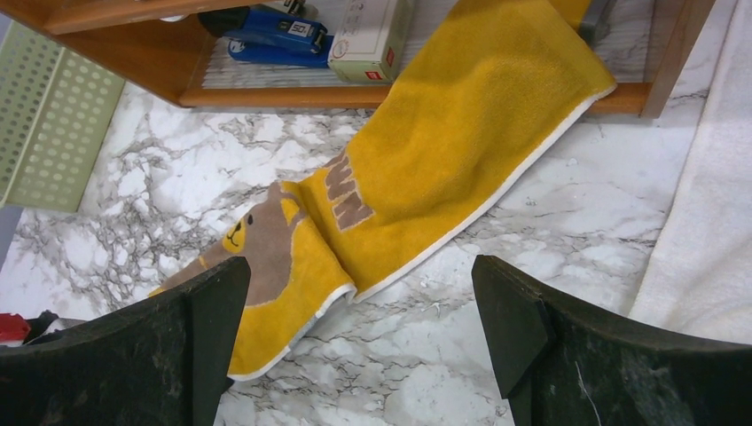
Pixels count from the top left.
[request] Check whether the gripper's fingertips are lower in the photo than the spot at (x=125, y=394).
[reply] no
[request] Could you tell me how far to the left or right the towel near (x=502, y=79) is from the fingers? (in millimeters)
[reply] right: 84 millimetres
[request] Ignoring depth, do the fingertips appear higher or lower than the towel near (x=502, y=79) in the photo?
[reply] lower
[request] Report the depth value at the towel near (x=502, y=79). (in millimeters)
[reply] 236 millimetres
